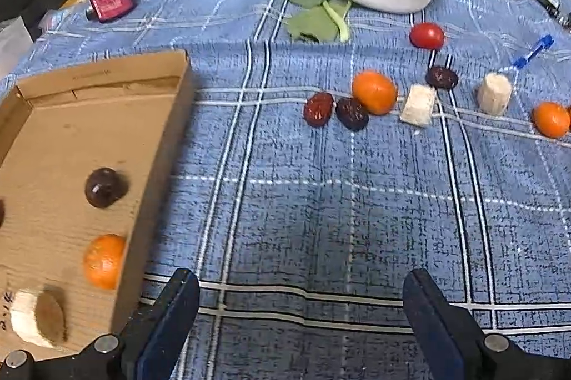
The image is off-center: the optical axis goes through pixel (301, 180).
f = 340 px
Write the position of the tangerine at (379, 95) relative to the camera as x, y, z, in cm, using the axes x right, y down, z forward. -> (5.4, -6.1, 22.9)
